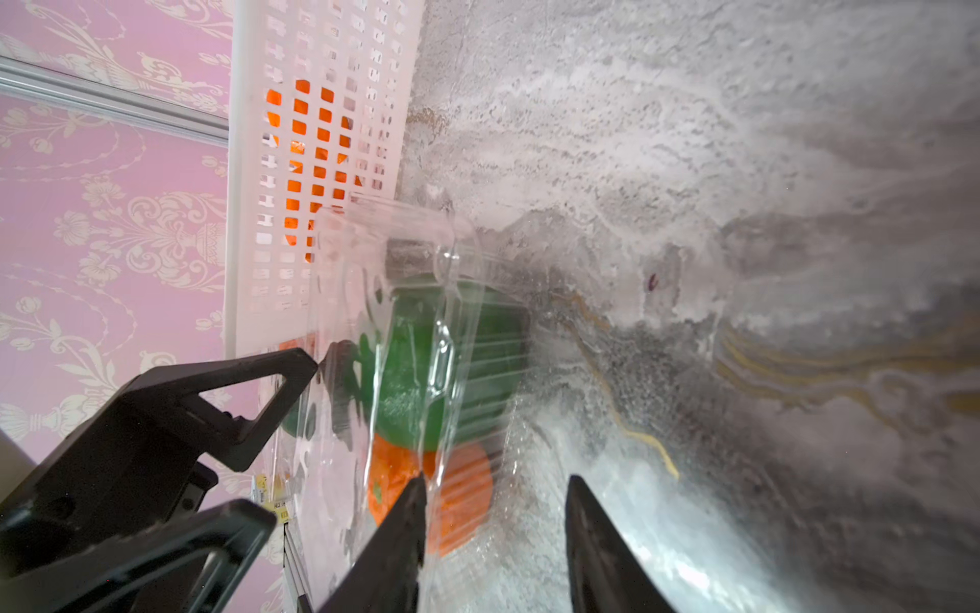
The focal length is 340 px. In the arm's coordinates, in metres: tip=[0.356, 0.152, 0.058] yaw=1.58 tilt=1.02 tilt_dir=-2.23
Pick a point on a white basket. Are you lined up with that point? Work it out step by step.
White basket: at (321, 58)
Spot straight below the gripper: (598, 460)
Gap right in the image ≈ -0.126 m
Gap up in the image ≈ 0.187 m
Image right, in the arm's axes = (cos(yaw), sin(yaw)) = (cos(1.58), sin(1.58)) = (-0.009, 1.000)
Image up, in the arm's axes = (-sin(yaw), cos(yaw)) = (-1.000, -0.009)
Move = gap right * image right + gap up * image up = -0.126 * (-0.009, 1.000) + 0.187 * (-1.000, -0.009) = (-0.186, -0.128) m
Goal = tip + move = (0.356, 0.152) + (-0.186, -0.128) = (0.170, 0.024) m
Distance to move = sqrt((-0.186)^2 + (-0.128)^2) = 0.226 m
Lined up (within 0.02 m)? 0.226 >= 0.02, so no
